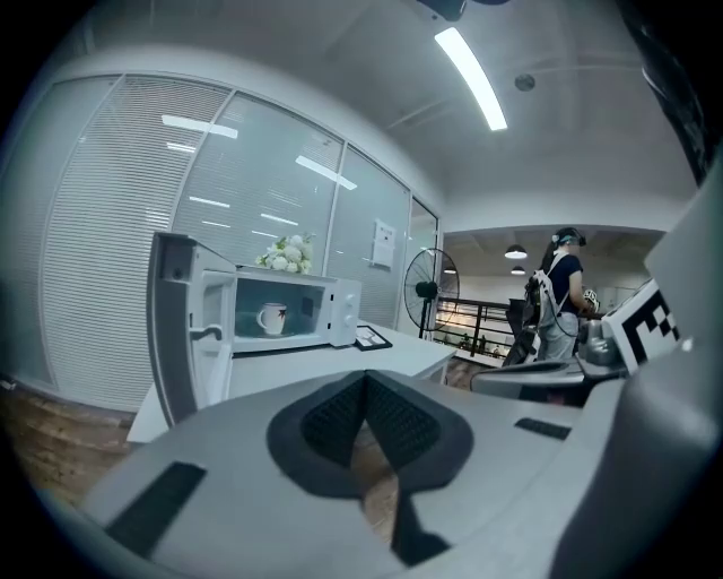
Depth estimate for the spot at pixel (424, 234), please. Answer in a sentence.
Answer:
The spot at pixel (424, 234) sits about 2.40 meters away.
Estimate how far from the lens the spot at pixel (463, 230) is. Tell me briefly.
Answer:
Looks like 2.43 meters.
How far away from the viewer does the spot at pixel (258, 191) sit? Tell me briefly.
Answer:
0.95 meters from the camera.
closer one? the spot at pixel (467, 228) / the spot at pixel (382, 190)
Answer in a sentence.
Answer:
Pretty sure it's the spot at pixel (382, 190).
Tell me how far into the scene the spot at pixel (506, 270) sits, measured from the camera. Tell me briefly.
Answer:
Depth: 3.08 meters.
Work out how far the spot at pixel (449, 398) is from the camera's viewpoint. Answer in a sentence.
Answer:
It's roughly 0.07 meters from the lens.
